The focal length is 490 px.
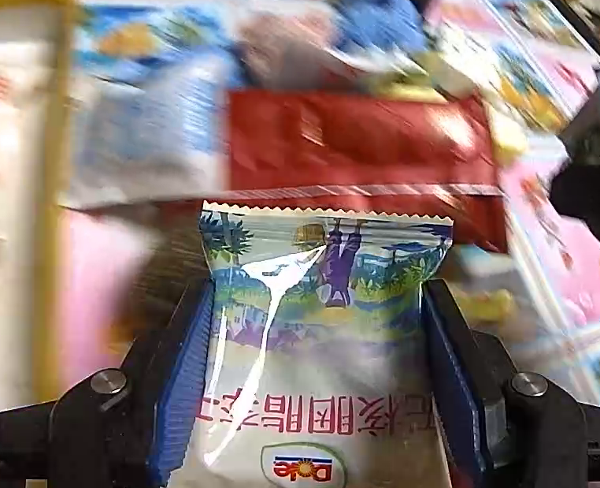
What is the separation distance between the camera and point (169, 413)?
0.082 metres

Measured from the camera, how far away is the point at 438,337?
102 millimetres

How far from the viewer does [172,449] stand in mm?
79

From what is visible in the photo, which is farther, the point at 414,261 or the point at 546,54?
the point at 546,54

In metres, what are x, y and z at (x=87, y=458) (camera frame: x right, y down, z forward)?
(-0.031, 0.033, 0.062)

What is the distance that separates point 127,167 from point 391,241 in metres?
0.128

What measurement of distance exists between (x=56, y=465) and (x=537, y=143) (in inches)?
14.26

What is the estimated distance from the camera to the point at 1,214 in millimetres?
179

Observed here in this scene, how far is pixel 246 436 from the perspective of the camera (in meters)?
0.100

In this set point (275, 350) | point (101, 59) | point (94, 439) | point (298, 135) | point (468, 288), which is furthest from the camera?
point (101, 59)

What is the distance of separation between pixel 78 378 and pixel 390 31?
257 mm

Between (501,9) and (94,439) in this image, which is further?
(501,9)

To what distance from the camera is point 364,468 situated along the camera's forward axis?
96mm

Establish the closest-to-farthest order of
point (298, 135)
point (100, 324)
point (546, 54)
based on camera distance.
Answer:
1. point (100, 324)
2. point (298, 135)
3. point (546, 54)

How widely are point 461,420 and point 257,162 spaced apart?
148mm

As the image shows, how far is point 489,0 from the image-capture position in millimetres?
472

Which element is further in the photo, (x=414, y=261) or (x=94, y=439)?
(x=414, y=261)

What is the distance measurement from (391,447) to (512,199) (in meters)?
0.234

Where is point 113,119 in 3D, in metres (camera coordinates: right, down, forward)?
(-0.084, -0.054, 0.202)

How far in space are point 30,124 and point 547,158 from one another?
1.125 ft

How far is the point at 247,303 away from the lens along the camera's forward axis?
119 millimetres

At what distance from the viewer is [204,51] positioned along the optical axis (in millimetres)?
270

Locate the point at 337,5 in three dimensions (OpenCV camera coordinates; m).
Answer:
(0.031, -0.197, 0.369)
